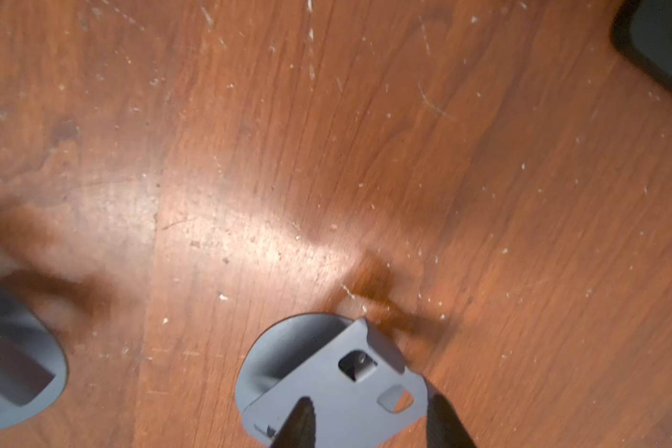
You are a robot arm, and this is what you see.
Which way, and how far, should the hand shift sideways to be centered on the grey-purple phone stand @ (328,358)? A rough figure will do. 2 centimetres left, approximately.
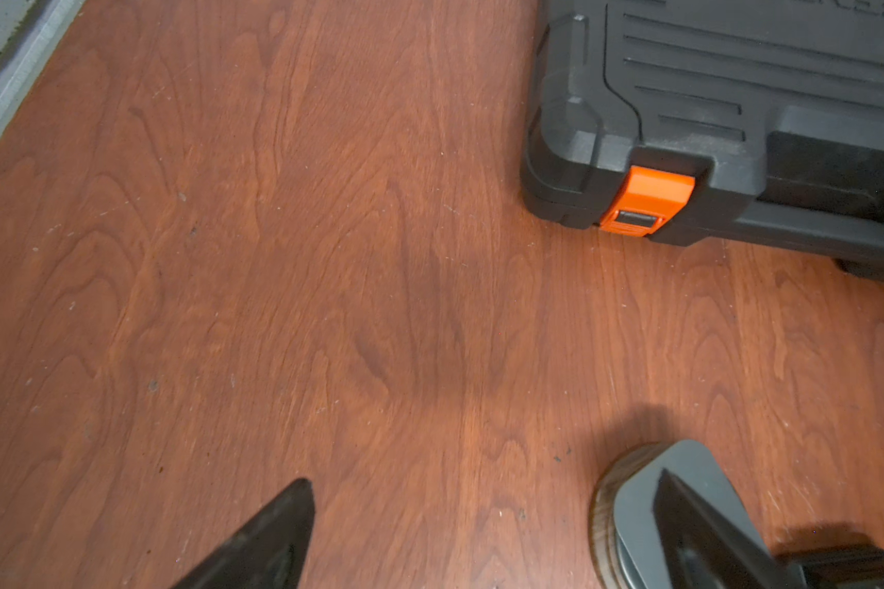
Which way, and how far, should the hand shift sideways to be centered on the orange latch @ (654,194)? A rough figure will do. 9 centimetres right, approximately.
